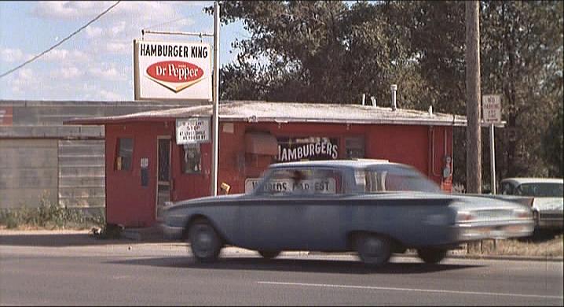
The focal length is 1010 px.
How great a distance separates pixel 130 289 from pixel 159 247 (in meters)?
7.74

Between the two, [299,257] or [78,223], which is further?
[78,223]

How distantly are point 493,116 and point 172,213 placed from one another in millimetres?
5589

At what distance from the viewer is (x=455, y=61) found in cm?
2122

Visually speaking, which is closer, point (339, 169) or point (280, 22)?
point (339, 169)

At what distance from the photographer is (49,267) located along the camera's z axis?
15.5 m

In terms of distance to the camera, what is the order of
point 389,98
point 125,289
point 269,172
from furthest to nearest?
point 389,98, point 269,172, point 125,289

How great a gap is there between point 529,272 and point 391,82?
680 inches

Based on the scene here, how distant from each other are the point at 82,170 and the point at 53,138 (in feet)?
4.58

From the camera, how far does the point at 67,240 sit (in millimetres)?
22125

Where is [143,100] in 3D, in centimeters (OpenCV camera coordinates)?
(-293, -112, 2125)

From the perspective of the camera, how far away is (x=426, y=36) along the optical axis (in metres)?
22.4

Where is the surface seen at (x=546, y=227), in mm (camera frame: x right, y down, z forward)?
(2632, 731, 10016)

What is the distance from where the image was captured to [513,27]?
13.0m

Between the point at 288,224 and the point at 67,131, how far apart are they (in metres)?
18.1

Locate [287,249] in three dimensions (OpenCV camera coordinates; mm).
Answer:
(75, 1416, 14797)

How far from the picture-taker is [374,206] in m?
13.9

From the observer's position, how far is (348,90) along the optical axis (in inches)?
1266

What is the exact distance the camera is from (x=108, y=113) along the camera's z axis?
108 feet

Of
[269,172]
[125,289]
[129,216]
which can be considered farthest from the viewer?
[129,216]

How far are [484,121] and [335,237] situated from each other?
3476mm

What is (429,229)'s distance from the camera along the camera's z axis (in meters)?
13.3

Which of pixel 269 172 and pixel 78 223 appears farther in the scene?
pixel 78 223
